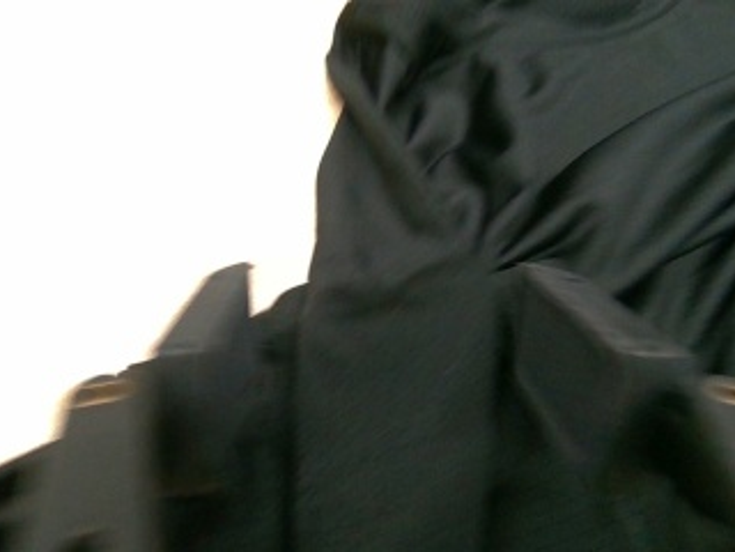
[INFO] depth of the point at [189, 228]: 155 mm
[INFO] farther of the point at [5, 313] and the point at [389, 93]: The point at [389, 93]
[INFO] distance from camera to the point at [127, 330]: 134 mm
[INFO] the point at [95, 198] depth from viewpoint: 158 mm
[INFO] straight-line distance the point at [189, 228] to the point at [5, 313]: 56 mm
